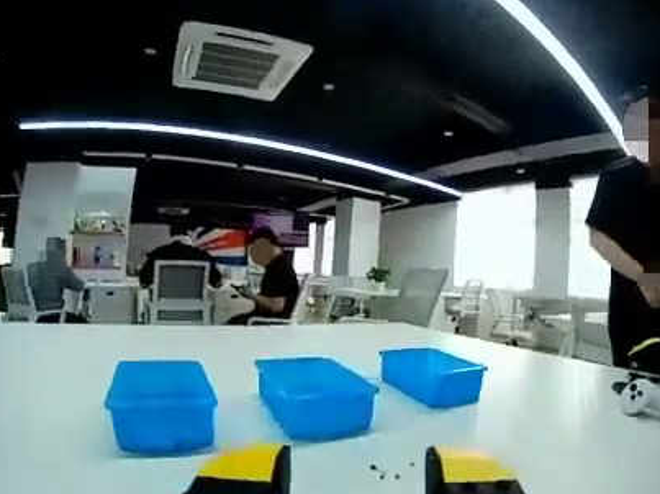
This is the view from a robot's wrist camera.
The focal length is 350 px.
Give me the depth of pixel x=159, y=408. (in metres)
Depth: 0.29m.
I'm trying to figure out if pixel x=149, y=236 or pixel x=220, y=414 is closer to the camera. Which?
Pixel x=220, y=414 is the nearer one.
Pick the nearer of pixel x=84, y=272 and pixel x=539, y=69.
The closer one is pixel x=539, y=69.
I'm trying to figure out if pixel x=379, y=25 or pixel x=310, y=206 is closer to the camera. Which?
Pixel x=379, y=25 is nearer the lens.
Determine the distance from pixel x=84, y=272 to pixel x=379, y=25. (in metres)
About 3.67m apart.
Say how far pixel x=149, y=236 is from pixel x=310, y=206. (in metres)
approx 2.76m
